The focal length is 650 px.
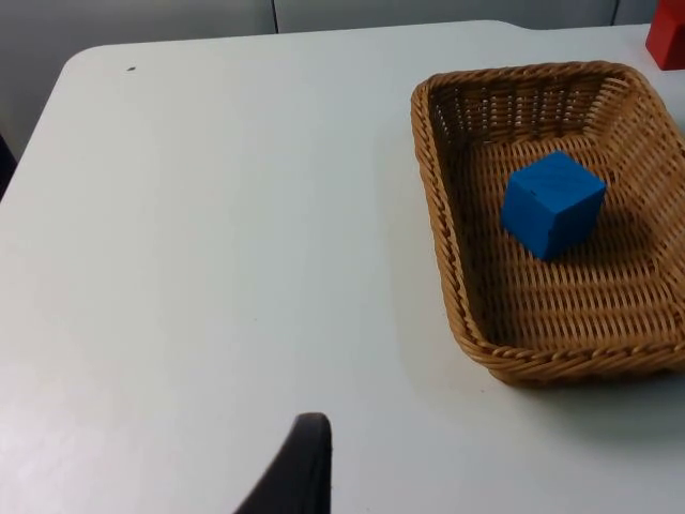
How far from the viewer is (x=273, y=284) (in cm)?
52.2

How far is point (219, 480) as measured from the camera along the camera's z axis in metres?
0.419

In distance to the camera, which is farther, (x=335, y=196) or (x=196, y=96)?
(x=196, y=96)

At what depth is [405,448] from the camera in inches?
16.77

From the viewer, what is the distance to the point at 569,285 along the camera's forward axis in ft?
1.614

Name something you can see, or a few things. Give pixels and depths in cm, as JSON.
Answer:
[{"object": "blue cube", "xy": [551, 203], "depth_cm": 47.1}, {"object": "basket", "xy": [454, 289], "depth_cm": 42.8}]

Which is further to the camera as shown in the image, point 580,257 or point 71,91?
point 71,91

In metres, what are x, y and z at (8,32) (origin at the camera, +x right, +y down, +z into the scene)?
(-0.426, -0.298, 0.832)

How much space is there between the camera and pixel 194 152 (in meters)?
0.636

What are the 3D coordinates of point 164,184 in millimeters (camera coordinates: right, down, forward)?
(-168, -78, 608)

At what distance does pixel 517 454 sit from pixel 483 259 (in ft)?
0.517

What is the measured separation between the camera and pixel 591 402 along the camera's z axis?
1.442 feet

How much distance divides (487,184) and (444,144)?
0.056 m

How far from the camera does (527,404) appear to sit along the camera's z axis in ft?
1.447

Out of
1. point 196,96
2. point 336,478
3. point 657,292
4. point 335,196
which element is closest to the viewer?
point 336,478

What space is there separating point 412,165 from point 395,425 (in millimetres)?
262

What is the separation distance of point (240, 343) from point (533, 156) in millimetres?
306

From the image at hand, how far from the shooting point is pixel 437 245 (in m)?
0.461
